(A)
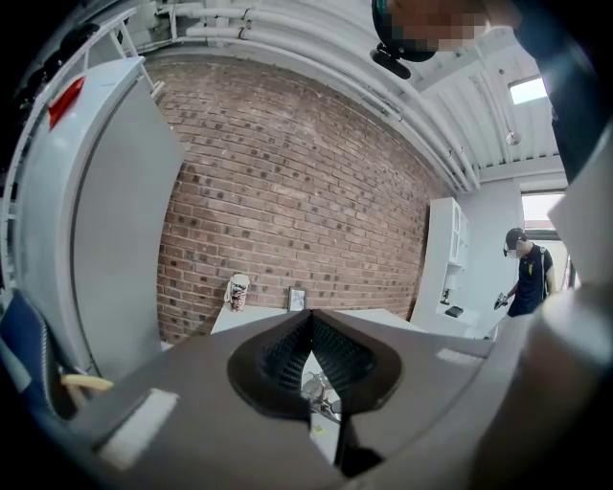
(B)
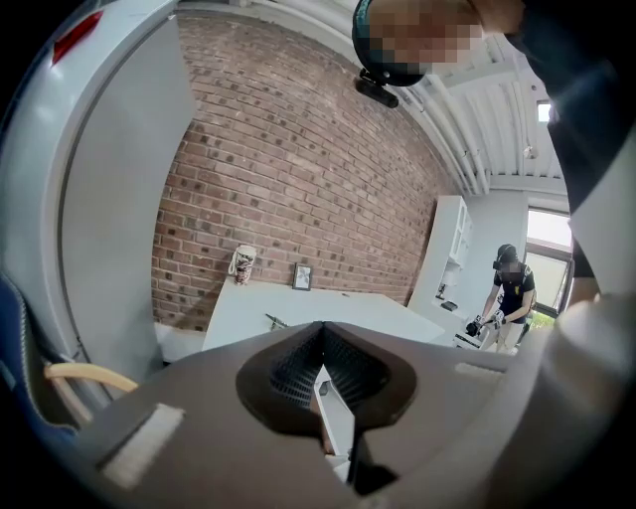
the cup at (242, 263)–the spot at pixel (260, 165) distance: 48.0 cm
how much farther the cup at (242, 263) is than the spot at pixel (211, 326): 27.3 cm
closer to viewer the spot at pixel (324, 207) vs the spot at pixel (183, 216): the spot at pixel (183, 216)
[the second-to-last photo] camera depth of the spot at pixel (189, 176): 59.8 cm
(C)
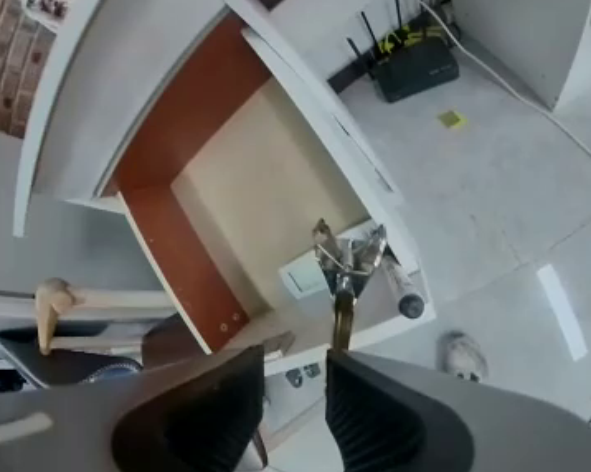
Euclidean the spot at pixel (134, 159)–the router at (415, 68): 76.4 cm
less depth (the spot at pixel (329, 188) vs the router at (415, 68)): the spot at pixel (329, 188)
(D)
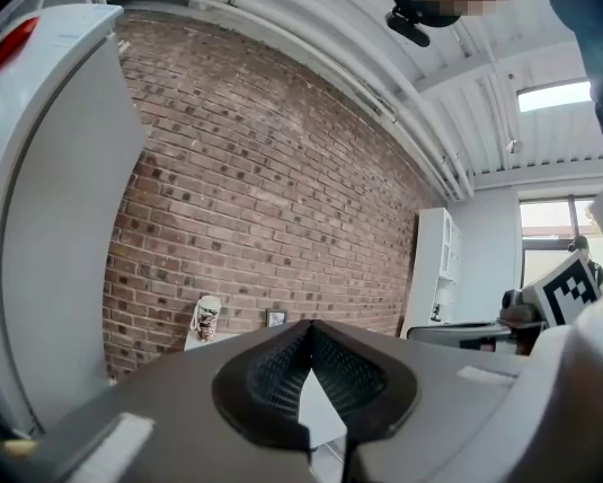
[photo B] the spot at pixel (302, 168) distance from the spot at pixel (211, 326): 79.7 cm
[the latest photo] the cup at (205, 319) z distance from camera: 57.1 cm
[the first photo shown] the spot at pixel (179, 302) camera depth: 60.5 cm
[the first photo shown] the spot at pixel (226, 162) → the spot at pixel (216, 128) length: 23.7 cm
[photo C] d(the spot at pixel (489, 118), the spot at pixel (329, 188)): 59.9 cm
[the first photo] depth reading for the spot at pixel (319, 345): 9.4 cm
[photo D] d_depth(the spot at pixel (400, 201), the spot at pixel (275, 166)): 57.7 cm
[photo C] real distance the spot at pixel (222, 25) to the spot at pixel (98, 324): 71.9 cm
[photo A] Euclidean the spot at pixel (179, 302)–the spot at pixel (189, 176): 68.5 cm
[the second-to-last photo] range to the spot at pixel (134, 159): 26.7 cm
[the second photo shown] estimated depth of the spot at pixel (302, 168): 74.2 cm
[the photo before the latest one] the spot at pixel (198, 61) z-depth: 19.5 cm
